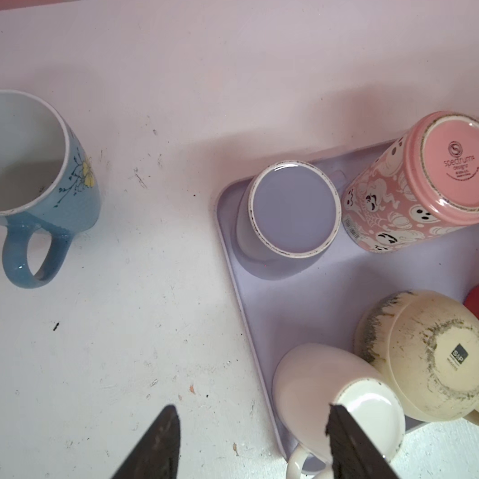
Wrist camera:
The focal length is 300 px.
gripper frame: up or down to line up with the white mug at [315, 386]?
down
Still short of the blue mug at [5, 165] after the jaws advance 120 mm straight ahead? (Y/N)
Y
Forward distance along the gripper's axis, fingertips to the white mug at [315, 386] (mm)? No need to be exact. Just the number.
93
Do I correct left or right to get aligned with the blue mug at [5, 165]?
left
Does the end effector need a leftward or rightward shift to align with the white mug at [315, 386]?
right
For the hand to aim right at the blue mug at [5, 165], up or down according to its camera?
up
